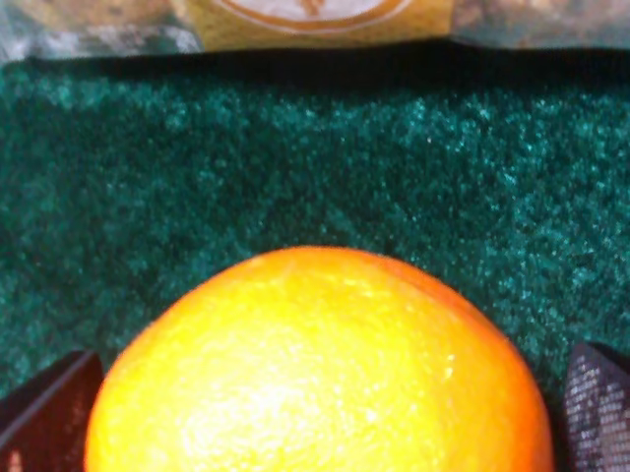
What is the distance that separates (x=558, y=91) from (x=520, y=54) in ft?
0.033

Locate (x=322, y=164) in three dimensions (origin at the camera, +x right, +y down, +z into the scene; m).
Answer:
(0.002, -0.015, 0.122)

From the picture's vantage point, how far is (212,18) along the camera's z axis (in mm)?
99

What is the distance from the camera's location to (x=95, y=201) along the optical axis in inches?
5.09

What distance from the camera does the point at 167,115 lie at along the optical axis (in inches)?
4.88

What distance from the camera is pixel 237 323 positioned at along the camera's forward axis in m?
0.082

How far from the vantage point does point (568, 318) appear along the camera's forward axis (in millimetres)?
121

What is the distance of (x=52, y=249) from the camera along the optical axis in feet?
0.436

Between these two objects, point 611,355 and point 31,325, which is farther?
point 31,325

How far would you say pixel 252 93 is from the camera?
121 millimetres

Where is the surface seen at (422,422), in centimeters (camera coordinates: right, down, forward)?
(1.4, 2.3, 7.6)

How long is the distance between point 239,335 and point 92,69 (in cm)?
7.4

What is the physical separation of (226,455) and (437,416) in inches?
1.07

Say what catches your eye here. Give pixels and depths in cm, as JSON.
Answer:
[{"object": "orange", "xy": [321, 363], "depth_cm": 7.8}]

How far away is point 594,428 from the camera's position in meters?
0.112

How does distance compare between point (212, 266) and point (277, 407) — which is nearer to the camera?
point (277, 407)

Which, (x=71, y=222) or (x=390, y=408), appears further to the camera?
(x=71, y=222)

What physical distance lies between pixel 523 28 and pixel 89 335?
10.9 cm
